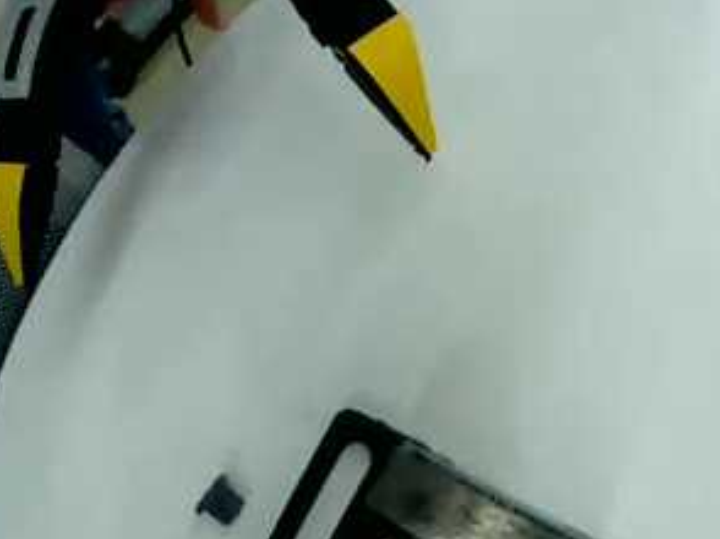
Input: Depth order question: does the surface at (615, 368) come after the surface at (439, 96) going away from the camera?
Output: Nope.
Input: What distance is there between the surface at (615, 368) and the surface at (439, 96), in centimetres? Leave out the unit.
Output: 14.5
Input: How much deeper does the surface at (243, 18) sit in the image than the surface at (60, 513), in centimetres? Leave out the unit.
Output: 8.1
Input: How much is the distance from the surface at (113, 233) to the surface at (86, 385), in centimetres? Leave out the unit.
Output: 7.4
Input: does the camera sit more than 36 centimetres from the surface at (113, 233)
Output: Nope.
